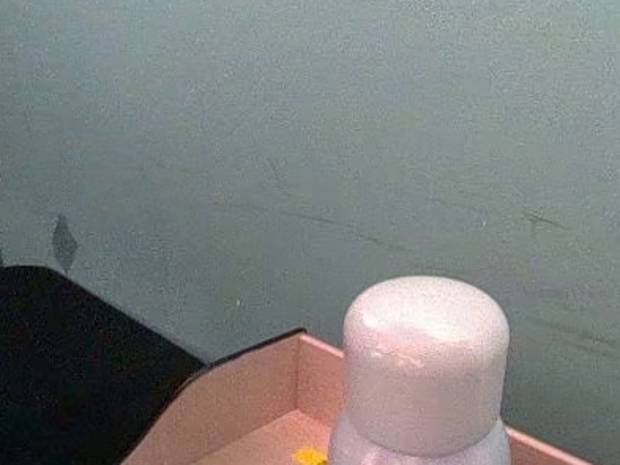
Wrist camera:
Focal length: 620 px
Looking at this photo, what's the depth of the cap seen at x=425, y=338 in mm?
112
Can I get the width of the cap seen at x=425, y=338 in mm?
31
The bottle seen at x=417, y=450 is how far from the camera in mm?
120
